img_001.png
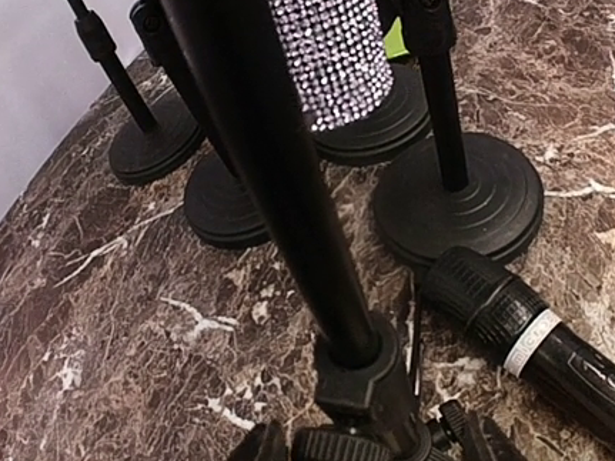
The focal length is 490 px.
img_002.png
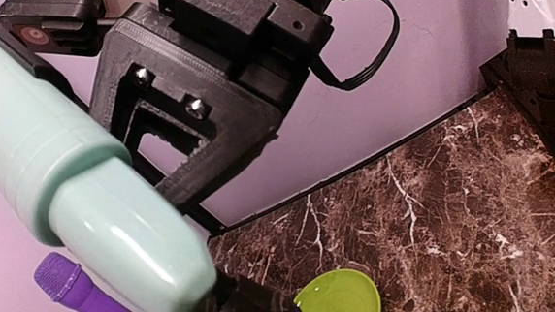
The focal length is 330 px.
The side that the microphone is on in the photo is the left.
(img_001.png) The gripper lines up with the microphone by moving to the right.
